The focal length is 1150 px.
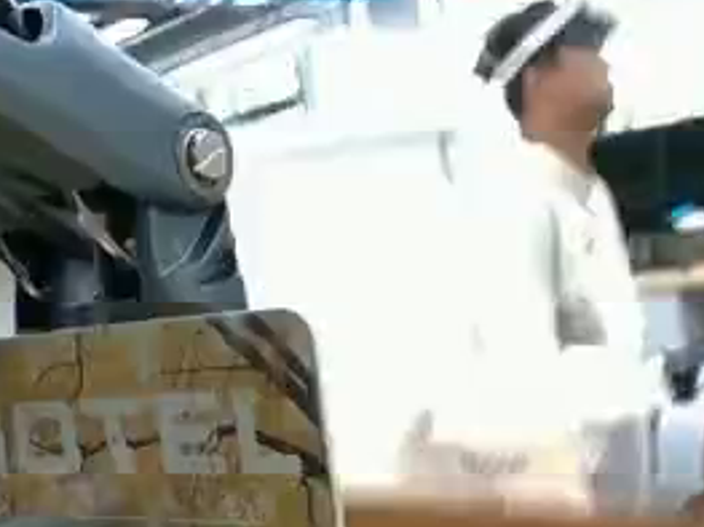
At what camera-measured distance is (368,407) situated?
1.583 ft

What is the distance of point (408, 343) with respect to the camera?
19.89 inches

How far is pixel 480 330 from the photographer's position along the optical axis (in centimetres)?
53.7

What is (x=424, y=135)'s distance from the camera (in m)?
0.544

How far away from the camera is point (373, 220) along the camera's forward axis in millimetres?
509
